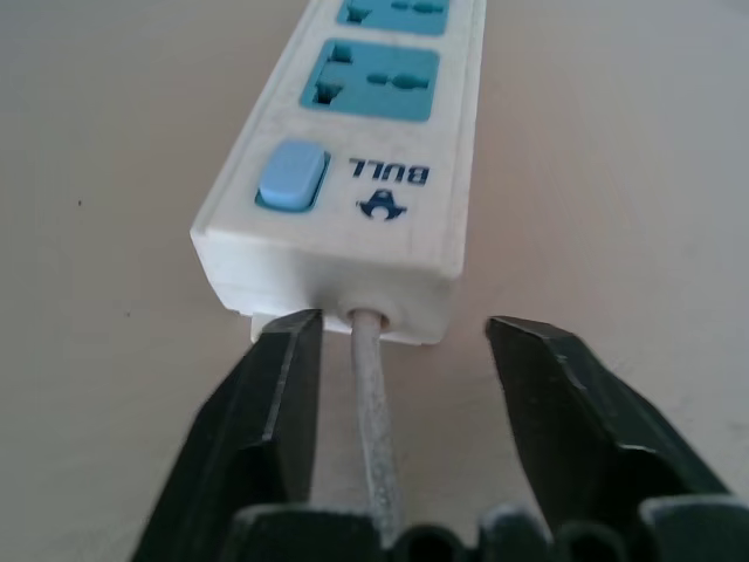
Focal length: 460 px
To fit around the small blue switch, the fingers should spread 1.2 centimetres.
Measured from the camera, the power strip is 10.2 centimetres away.
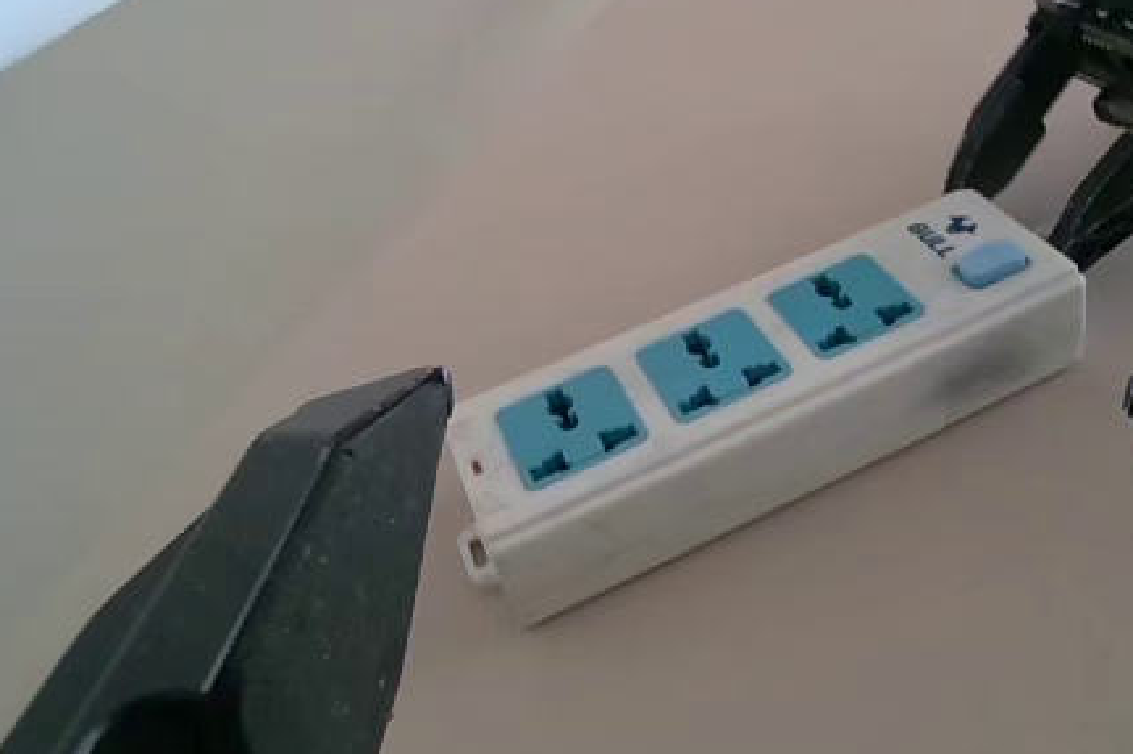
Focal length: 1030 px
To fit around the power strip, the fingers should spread 6.2 centimetres.
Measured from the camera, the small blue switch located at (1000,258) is 29.2 centimetres away.
